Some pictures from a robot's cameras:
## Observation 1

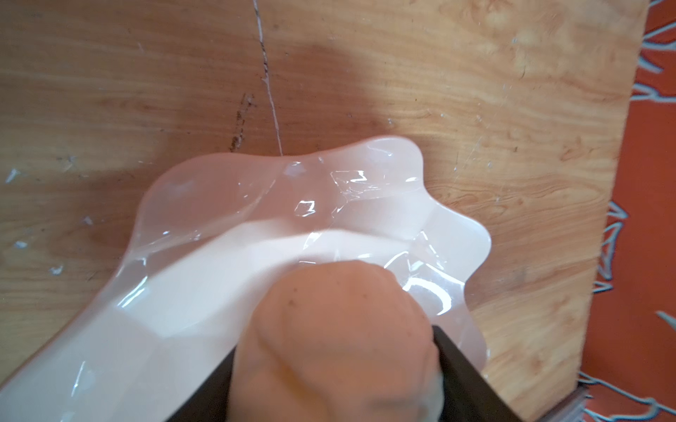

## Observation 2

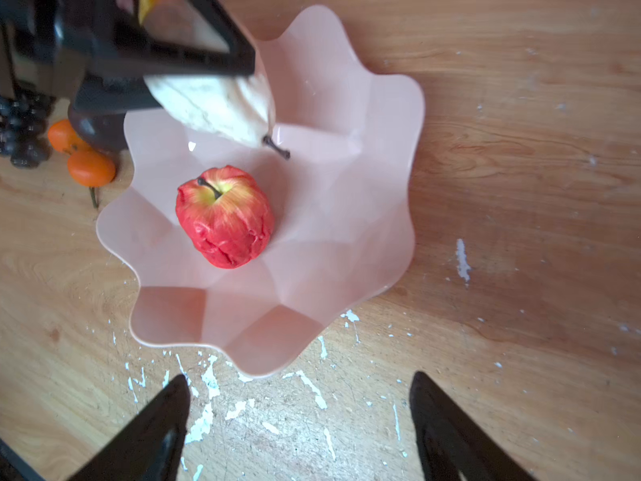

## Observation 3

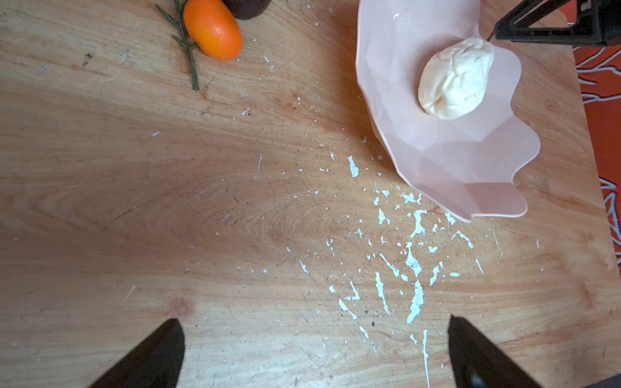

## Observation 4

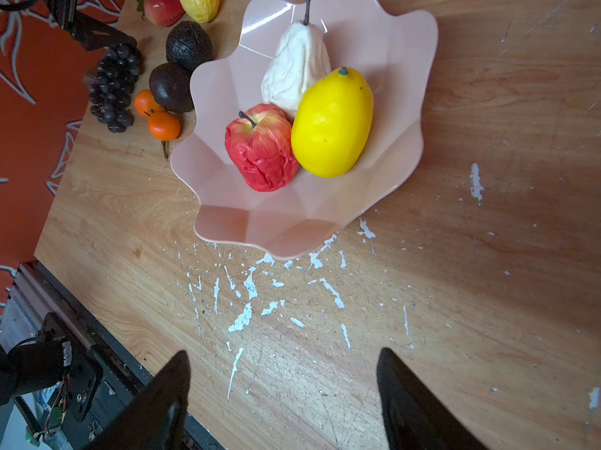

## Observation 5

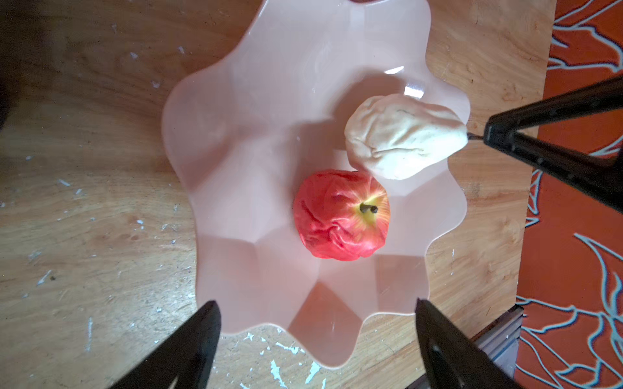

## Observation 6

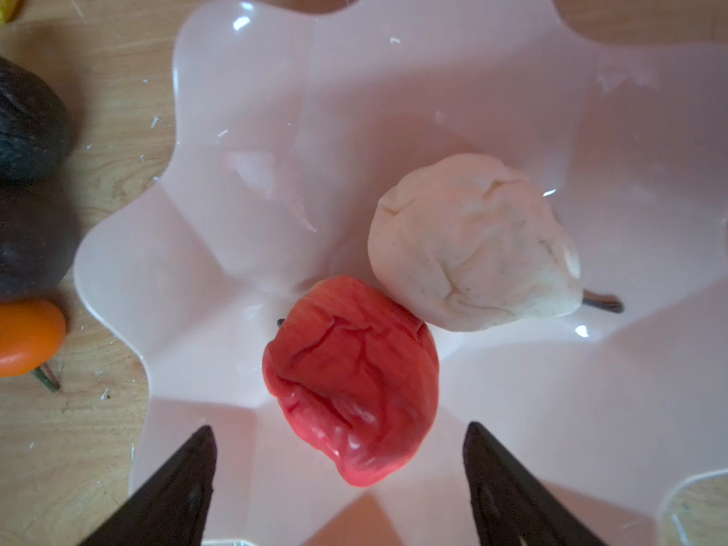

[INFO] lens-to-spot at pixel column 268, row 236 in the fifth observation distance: 173 millimeters.
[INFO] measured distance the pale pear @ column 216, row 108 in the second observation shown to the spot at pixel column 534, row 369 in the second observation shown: 245 millimeters.
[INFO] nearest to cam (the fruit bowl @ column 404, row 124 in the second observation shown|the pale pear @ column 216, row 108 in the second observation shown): The pale pear.
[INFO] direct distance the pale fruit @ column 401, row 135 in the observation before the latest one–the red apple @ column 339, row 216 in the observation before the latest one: 71 millimeters.
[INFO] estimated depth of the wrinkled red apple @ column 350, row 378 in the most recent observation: 110 millimeters.
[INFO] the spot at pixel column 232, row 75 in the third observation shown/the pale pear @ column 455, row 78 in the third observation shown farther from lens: The pale pear @ column 455, row 78 in the third observation shown.
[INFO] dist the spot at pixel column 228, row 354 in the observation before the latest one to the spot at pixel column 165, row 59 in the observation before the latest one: 219 millimeters.
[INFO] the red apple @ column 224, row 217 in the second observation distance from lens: 176 millimeters.
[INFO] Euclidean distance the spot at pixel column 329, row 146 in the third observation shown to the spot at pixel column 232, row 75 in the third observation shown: 101 millimeters.
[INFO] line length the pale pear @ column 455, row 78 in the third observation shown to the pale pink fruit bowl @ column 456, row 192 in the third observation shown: 107 millimeters.
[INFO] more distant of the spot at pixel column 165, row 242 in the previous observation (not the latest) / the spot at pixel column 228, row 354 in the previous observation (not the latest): The spot at pixel column 228, row 354 in the previous observation (not the latest).
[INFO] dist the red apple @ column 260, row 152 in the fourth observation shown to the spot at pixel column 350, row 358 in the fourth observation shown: 183 millimeters.
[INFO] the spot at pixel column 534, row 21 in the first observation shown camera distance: 253 millimeters.
